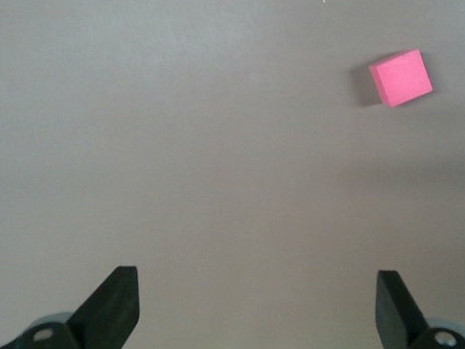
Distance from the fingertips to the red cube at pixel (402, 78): 43.2 centimetres.
